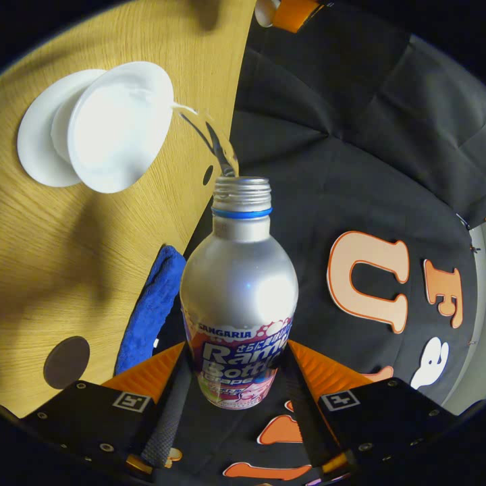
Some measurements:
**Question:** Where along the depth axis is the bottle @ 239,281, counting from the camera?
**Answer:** 9.1 cm, roughly.

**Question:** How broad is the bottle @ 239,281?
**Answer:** It's about 5.5 cm across.

